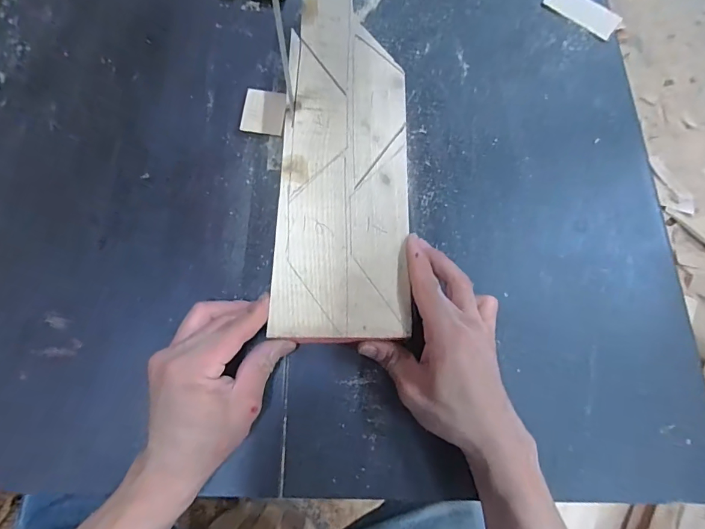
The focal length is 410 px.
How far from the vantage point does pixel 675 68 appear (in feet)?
4.41

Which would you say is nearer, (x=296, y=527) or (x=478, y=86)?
(x=478, y=86)

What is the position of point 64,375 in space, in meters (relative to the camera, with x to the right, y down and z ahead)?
(-0.238, 0.091, 0.333)

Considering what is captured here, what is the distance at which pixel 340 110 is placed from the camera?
36.5cm

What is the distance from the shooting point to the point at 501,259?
1.238ft

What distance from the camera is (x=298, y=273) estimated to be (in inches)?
12.77

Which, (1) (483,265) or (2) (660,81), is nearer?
(1) (483,265)

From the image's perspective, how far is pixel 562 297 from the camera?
1.207ft

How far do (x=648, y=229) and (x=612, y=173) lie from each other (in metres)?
0.06

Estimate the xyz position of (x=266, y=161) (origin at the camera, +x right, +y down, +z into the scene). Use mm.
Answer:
(-85, -102, 394)

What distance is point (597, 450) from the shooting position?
0.34 meters

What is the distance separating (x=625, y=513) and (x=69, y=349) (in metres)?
1.06

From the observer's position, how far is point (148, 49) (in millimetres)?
424

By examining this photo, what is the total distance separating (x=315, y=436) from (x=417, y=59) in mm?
385

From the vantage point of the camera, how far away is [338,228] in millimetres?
336

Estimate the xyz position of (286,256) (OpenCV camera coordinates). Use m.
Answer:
(-0.054, -0.007, 0.327)

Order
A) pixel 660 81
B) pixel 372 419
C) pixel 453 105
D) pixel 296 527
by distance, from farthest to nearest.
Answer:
pixel 660 81
pixel 296 527
pixel 453 105
pixel 372 419

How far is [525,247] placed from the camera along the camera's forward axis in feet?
1.25

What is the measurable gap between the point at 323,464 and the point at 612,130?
1.370 ft

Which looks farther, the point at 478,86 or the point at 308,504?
the point at 308,504

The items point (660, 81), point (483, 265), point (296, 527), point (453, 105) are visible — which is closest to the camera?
point (483, 265)

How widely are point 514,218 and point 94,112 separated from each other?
431 mm

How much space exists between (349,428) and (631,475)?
0.22 m
